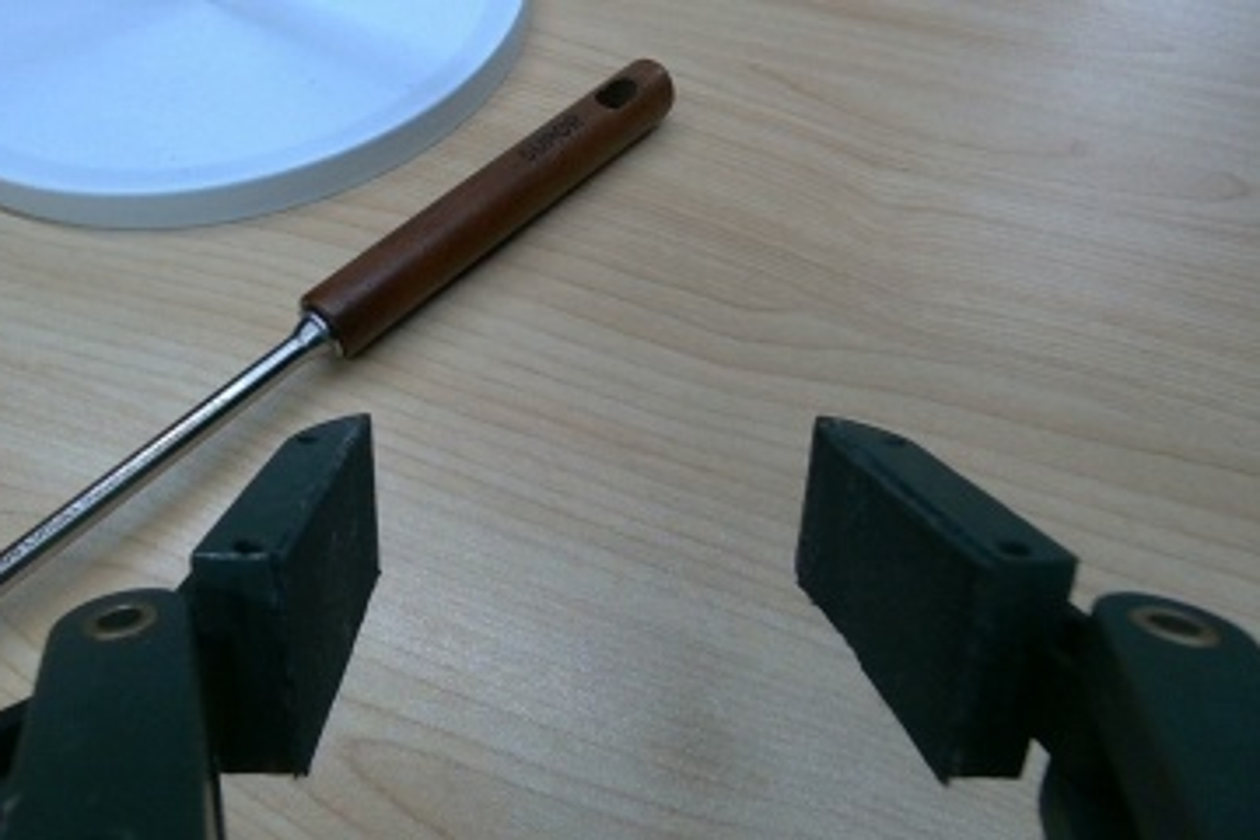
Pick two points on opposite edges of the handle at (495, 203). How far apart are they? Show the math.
Physical size ≈ 1.6 cm
Endpoints: (475, 176), (514, 229)
Size in the image = √((514 - 475)² + (229 - 176)²) = 66 px
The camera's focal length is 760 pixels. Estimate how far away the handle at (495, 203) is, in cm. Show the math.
Distance from the camera = focal length · physical size / size in the image = 760 · 1.6 / 66 = 18.4 cm
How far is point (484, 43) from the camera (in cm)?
22.9
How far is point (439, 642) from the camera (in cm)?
14.7
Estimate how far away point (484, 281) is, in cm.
19.4
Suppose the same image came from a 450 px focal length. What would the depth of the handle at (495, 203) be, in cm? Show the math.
Distance from the camera = focal length · physical size / size in the image = 450 · 1.6 / 66 = 10.9 cm
